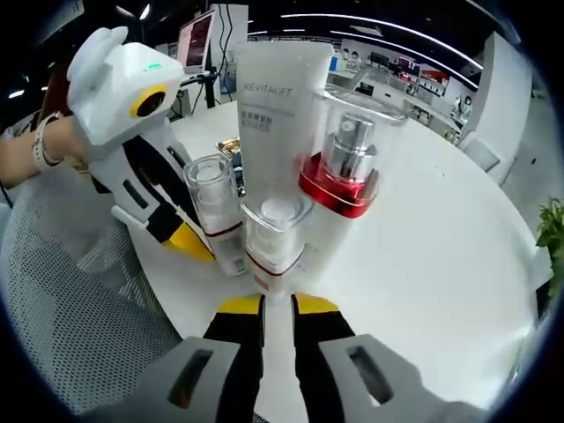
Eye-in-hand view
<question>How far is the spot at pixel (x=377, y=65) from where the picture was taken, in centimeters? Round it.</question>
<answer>289 cm.</answer>
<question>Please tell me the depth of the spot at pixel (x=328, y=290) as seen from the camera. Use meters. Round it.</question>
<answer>Depth: 0.17 m.</answer>
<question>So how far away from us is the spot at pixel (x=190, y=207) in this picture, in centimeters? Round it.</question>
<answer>About 16 cm from the camera.</answer>
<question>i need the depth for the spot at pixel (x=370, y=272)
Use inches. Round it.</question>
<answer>Depth: 7 in.</answer>
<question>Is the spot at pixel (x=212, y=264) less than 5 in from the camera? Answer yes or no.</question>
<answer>no</answer>
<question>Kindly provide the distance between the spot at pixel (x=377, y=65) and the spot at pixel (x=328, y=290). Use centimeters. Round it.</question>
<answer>roughly 497 cm</answer>
